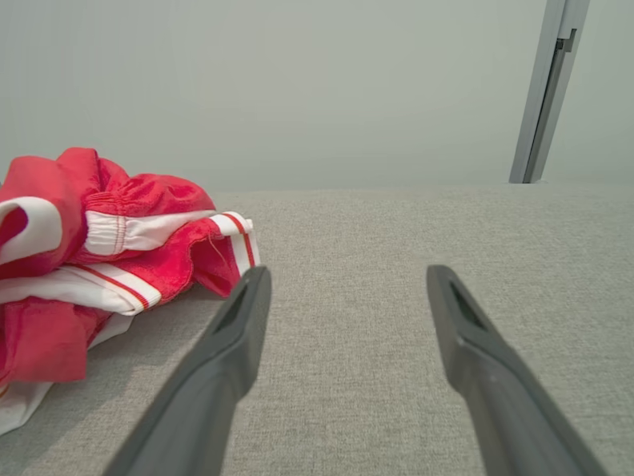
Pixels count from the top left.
[request] What's the spatial distance between the garment @ (31, 288) and point (339, 461) (inches)?
[reply] 6.6
[request] What's the camera's distance to point (42, 314) (inches)?
[reply] 7.8
[request] How far from the camera would you say the garment @ (31, 288) is (inches)?
[reply] 7.7
[request] What is the direct line distance between point (42, 314) and point (79, 71) (inches)?
[reply] 24.2
[request] How far away from the viewer does point (10, 363) sit (inches)?
[reply] 7.1
[request] From the camera, how far is point (339, 461) (inches)?
[reply] 6.8
[request] Does point (79, 71) appear deeper in the image than point (296, 244)? Yes or no?
[reply] Yes.
